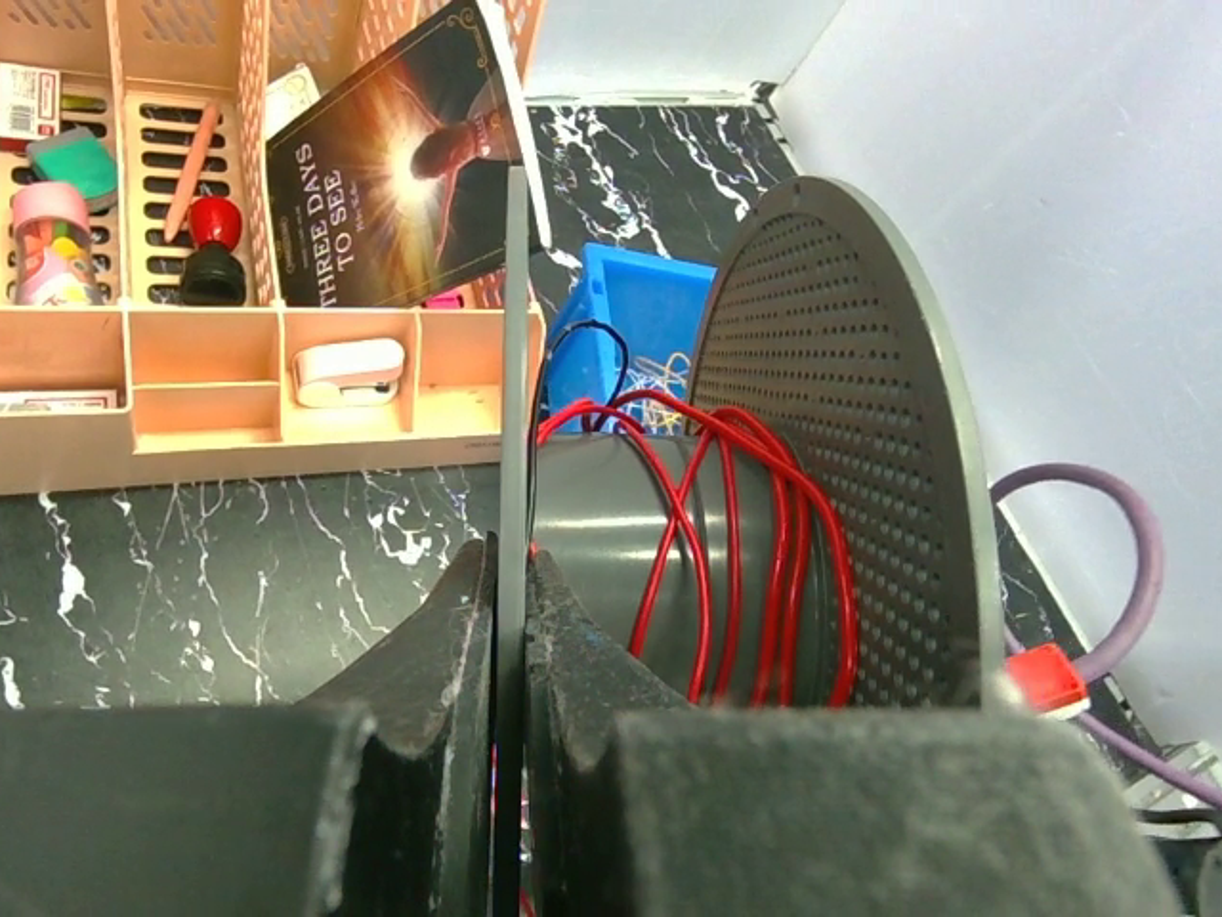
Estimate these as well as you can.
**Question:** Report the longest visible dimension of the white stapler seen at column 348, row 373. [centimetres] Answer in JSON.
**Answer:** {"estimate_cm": 6.4}

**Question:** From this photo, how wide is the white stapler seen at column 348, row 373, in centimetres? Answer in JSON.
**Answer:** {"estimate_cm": 4.1}

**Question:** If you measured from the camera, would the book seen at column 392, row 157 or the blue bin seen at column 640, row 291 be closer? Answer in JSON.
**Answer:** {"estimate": "book"}

